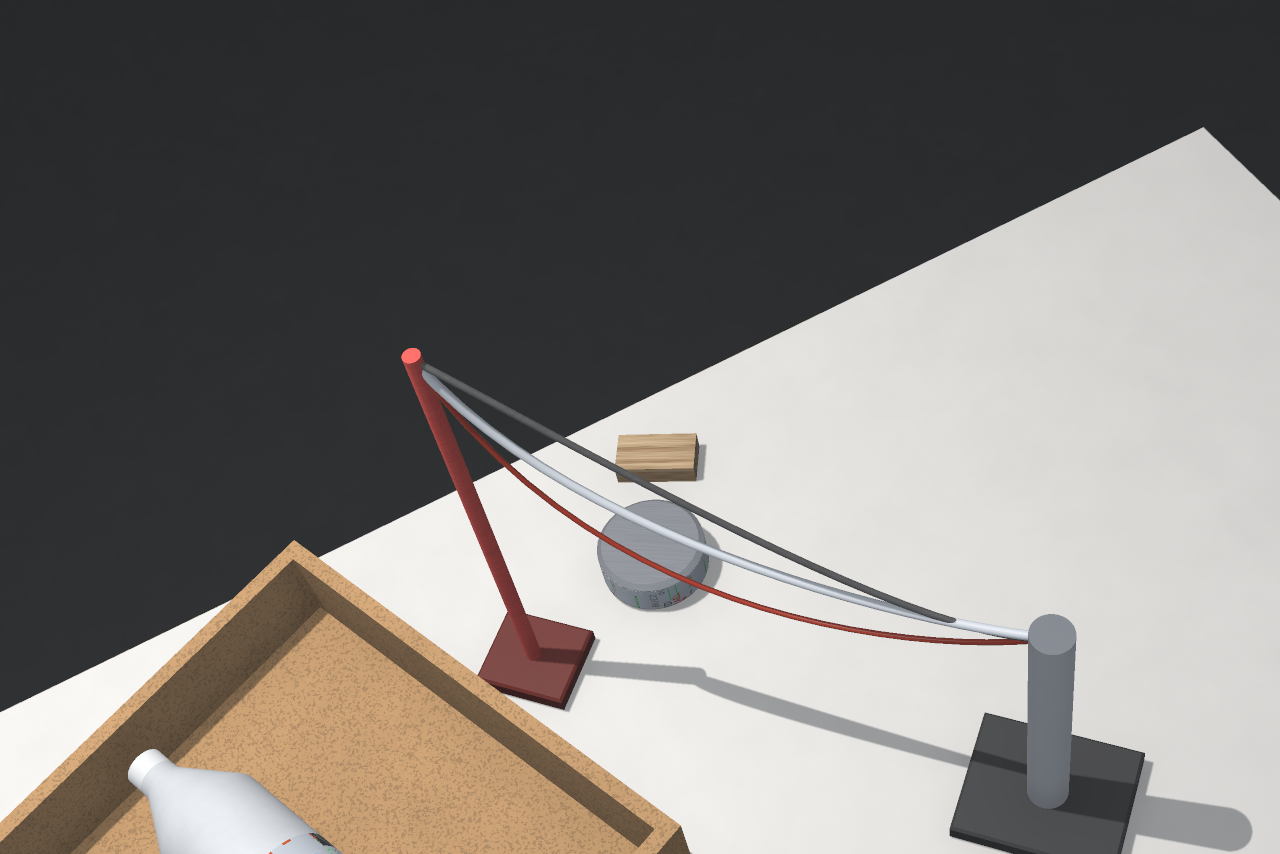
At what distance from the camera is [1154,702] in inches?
52.91

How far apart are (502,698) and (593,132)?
1842mm

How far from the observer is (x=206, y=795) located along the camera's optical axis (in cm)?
132.0

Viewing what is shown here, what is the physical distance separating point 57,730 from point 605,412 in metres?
1.321

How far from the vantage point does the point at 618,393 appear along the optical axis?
2.725 metres

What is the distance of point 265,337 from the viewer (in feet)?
9.526

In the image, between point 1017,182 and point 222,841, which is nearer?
point 222,841

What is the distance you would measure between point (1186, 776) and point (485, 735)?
510 millimetres

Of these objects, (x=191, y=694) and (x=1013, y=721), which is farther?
(x=191, y=694)

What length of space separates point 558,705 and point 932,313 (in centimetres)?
47.1

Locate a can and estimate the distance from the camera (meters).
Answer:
(642, 578), 1.435 meters

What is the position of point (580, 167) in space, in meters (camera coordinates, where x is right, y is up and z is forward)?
(-0.096, 0.418, 3.015)

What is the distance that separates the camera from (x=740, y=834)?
1334 mm

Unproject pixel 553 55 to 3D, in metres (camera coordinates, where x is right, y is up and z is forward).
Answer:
(-0.147, 0.633, 3.186)

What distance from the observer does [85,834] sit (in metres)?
1.412

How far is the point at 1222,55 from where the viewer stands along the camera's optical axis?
2935 mm

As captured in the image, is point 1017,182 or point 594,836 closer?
point 594,836

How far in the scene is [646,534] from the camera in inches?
57.43
